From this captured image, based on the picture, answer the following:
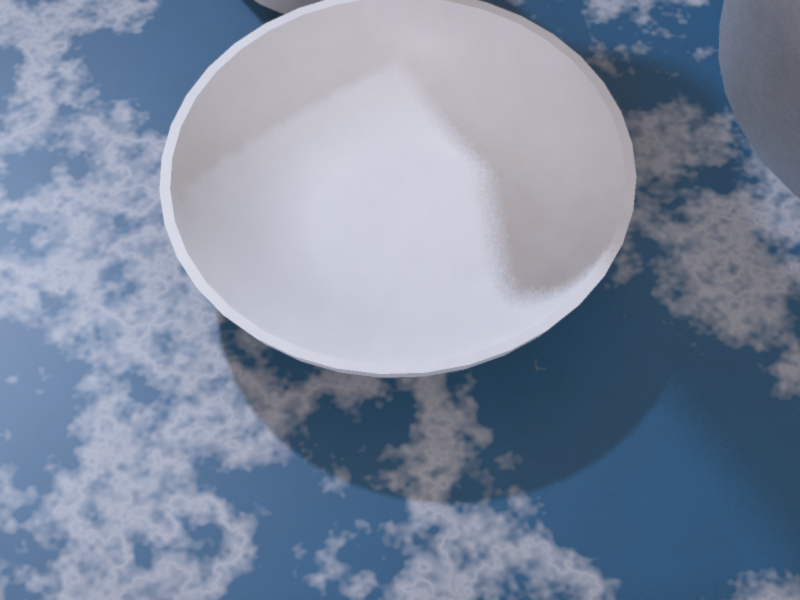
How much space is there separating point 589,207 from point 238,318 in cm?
10.9

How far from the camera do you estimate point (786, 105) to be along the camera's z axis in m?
0.474

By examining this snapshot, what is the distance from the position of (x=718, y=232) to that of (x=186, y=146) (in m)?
0.160

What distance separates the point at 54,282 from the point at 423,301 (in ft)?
0.361

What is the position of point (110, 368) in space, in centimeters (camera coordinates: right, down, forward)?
(-8.3, 2.0, 46.7)

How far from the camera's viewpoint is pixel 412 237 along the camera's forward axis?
48.4cm

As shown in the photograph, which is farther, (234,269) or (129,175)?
(129,175)

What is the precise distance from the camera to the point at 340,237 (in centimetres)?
48.5

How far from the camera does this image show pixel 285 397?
46.1 cm

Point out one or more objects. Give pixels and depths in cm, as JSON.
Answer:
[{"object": "bowl", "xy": [397, 184], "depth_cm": 49.5}]

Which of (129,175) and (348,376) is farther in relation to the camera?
(129,175)

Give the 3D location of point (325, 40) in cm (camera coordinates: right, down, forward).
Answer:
(-2.3, -8.0, 50.0)

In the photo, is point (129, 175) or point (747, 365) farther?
point (129, 175)

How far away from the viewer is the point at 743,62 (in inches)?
19.38

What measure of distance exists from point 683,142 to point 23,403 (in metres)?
0.215

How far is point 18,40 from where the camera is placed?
0.534 metres

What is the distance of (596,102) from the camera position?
47.7 centimetres

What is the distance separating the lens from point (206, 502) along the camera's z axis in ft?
1.457
